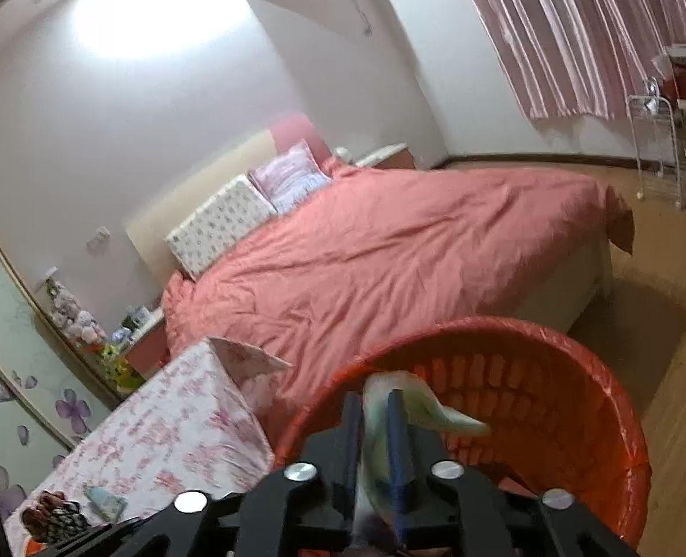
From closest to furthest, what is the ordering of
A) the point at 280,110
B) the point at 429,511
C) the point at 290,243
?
the point at 429,511 → the point at 290,243 → the point at 280,110

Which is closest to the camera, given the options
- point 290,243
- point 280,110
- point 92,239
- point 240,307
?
point 240,307

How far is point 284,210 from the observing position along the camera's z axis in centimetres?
220.4

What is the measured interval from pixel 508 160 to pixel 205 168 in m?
2.250

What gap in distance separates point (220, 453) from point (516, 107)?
2719 millimetres

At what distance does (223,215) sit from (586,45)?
7.878 ft

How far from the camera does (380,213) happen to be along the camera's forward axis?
4.619 feet

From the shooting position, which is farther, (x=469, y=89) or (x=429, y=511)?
(x=469, y=89)

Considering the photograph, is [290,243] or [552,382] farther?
[290,243]

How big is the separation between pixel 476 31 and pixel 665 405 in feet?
8.326

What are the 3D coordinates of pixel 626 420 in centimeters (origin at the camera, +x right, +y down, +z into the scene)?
(15.9, 7.7, 14.3)

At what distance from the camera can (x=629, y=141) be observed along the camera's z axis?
1552mm

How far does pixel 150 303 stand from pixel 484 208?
220.2 cm

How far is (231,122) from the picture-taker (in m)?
2.267

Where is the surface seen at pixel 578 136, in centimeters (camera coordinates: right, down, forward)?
(152.7, -100.4, 187.6)

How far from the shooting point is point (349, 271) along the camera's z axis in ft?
3.628

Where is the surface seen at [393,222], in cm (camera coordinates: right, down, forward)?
(17.7, -20.1, 125.3)

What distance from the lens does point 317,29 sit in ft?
7.689

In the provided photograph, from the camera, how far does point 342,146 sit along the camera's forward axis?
103.99 inches

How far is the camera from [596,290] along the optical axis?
1.020m

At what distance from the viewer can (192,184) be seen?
7.156 feet

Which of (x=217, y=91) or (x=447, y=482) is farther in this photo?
(x=217, y=91)

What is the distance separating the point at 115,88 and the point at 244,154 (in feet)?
3.725
